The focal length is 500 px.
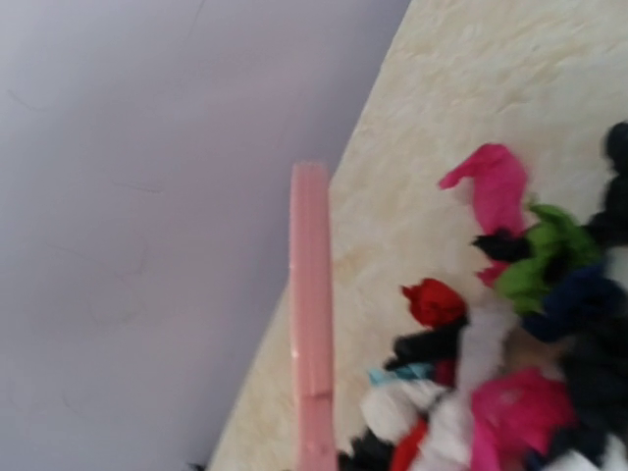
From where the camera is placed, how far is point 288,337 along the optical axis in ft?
1.478

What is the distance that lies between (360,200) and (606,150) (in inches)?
9.27

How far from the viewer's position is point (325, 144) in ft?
1.762

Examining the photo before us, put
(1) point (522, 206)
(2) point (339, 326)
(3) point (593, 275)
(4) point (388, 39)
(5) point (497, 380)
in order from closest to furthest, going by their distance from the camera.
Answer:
(3) point (593, 275) → (5) point (497, 380) → (1) point (522, 206) → (2) point (339, 326) → (4) point (388, 39)

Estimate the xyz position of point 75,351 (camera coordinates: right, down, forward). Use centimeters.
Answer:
(-24.0, 11.9, 47.9)

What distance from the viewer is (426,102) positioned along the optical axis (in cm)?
38.8

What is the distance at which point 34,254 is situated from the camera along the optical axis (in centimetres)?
44.2

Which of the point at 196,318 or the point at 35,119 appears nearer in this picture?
the point at 35,119

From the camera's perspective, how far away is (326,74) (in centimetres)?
51.7

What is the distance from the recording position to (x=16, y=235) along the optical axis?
43.0 cm

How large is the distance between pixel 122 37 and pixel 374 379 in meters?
0.371

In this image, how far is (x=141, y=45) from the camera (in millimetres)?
437

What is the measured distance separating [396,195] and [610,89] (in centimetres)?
17.6

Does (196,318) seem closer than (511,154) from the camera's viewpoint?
No

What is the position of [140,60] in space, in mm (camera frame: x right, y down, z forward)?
(-157, -164, 440)

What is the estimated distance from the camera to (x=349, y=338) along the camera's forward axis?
0.368 meters

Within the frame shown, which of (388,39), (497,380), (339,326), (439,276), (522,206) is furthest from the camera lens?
(388,39)

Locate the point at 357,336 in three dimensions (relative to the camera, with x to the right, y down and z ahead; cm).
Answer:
(3.5, 7.3, 36.0)

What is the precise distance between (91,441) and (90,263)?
0.680 feet

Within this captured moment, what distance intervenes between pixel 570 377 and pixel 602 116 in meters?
0.145

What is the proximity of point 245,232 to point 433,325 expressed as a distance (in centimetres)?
28.6

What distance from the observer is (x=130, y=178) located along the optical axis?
1.520ft

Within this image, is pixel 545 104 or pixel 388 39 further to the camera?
pixel 388 39
